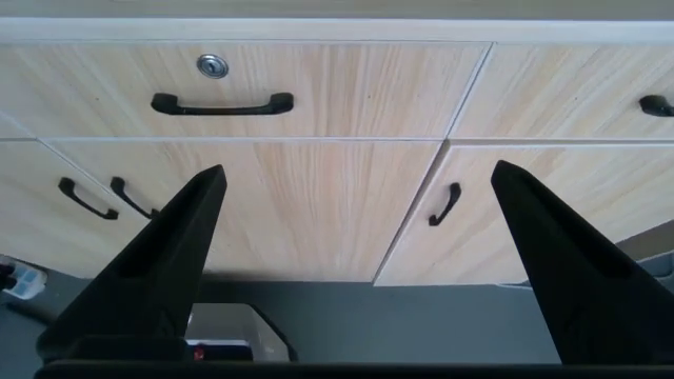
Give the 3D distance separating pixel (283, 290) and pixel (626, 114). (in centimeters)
They're about 93.1 cm apart.
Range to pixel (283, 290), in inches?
It's roughly 41.8 in from the lens.
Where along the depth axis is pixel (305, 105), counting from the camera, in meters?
Maybe 0.326 m.
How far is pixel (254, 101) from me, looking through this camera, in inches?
Approximately 12.5 in.
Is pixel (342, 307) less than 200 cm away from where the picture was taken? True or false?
True
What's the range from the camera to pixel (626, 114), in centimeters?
I'd say 34.9 cm.
